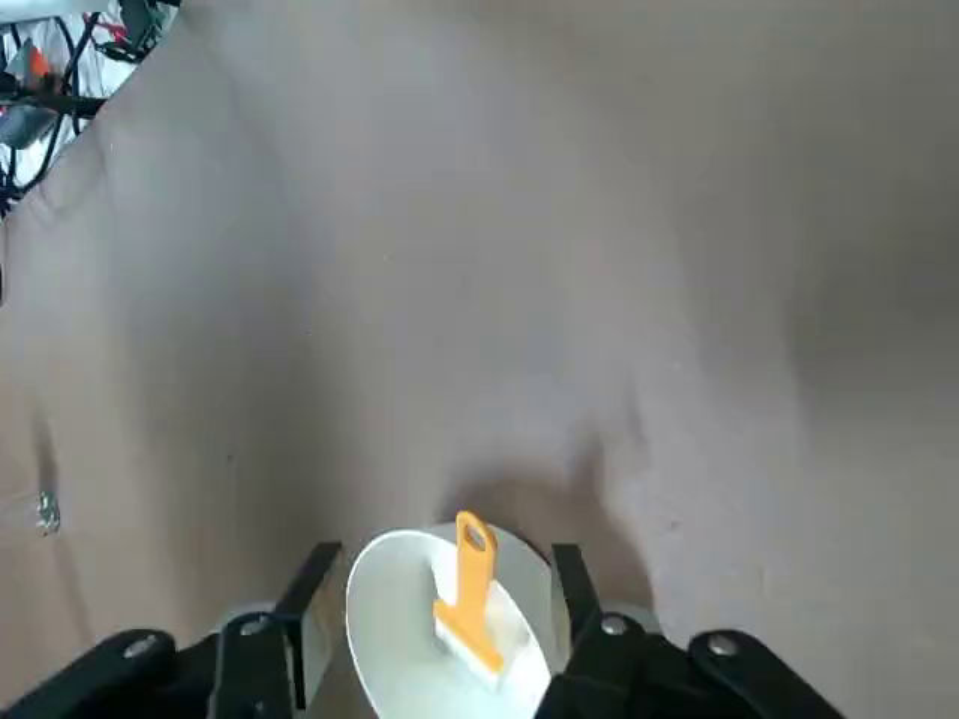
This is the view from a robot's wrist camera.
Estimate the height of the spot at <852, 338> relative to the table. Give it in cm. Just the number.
0.0

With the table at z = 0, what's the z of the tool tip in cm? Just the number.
10.4

